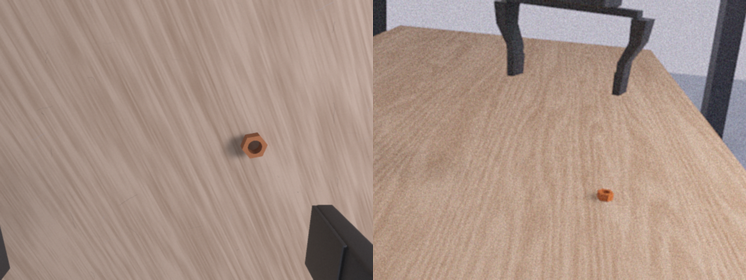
From the viewpoint of this photo, point (297, 45) is seventeen centimetres away.
Depth-wise, of point (109, 273) and point (126, 124), the nearer is point (126, 124).
Relative to the camera, point (60, 192) sits at a depth of nineteen centimetres.
Relative to the camera, the nut near (256, 151) sits at a depth of eighteen centimetres.
The range from the camera to point (275, 131) is eighteen centimetres.
